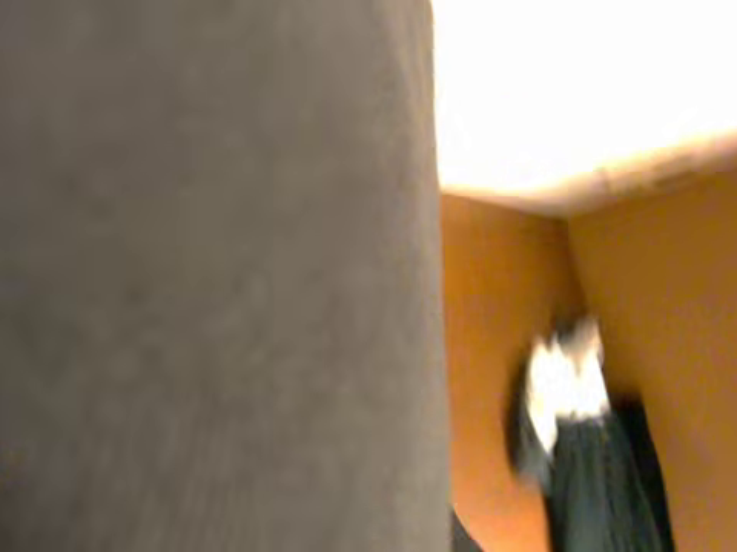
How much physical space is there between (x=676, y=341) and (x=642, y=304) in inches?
3.38

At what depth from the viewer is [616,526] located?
28.55 inches

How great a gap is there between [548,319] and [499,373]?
21.5 centimetres

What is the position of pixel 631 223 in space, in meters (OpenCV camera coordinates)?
(0.502, -0.101, 0.941)

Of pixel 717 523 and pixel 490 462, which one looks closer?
pixel 490 462

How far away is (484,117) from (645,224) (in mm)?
619

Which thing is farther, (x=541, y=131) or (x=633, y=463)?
(x=633, y=463)

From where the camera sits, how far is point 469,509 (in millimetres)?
514

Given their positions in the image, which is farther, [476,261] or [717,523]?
[717,523]

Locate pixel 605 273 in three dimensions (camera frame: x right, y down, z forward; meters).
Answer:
(0.462, -0.005, 0.964)

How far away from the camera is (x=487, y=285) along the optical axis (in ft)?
2.164

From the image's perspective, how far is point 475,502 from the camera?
20.71 inches

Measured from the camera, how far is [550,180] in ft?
2.424

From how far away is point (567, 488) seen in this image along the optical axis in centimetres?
66.1

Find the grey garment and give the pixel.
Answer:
(158, 276)

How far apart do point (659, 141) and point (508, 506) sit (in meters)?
0.533

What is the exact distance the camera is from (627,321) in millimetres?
940

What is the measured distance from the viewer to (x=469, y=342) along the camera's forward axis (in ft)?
1.940
